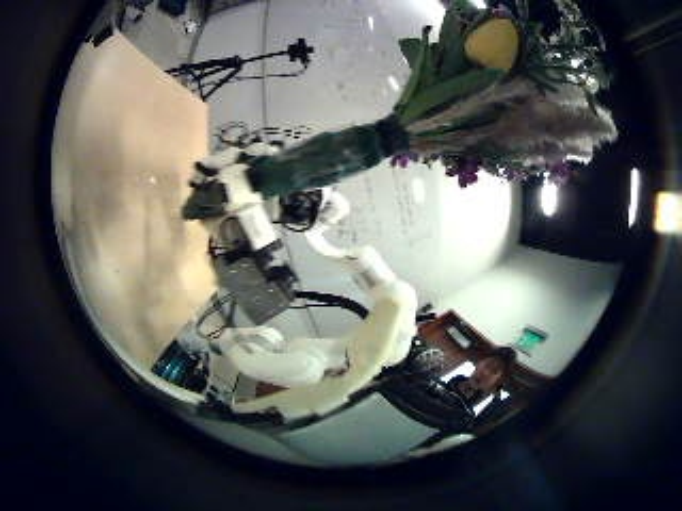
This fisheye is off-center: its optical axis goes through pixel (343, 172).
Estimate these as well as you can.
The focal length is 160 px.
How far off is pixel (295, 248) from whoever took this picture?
Pixel (295, 248) is at a depth of 1.054 m.
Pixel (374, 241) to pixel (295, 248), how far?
The estimated distance from pixel (295, 248) to pixel (374, 241) is 0.566 m.
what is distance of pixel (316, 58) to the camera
The z-distance from the camera to pixel (316, 58) is 1.099 m.
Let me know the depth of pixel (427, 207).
The camera's distance to pixel (427, 207) comes out to 1.159 m.
